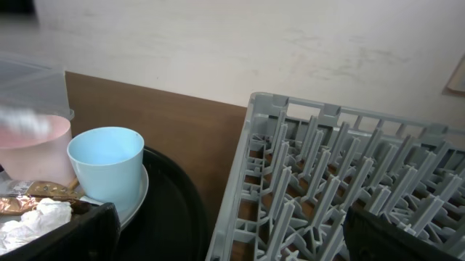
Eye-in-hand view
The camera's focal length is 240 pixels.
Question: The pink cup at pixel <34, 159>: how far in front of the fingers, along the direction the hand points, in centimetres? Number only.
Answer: 14

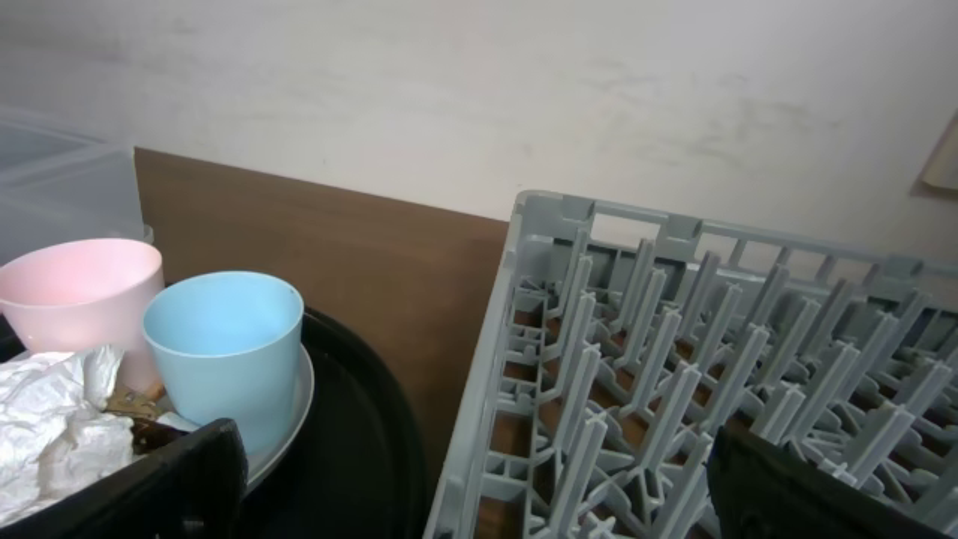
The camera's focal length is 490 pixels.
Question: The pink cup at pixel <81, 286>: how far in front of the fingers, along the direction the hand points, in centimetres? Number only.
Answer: 19

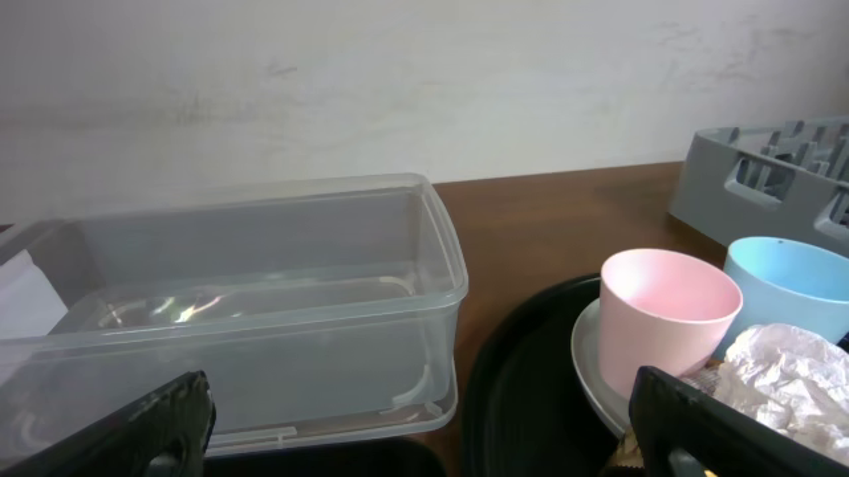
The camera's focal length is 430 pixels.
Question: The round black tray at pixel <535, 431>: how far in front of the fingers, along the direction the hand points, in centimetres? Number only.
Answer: 12

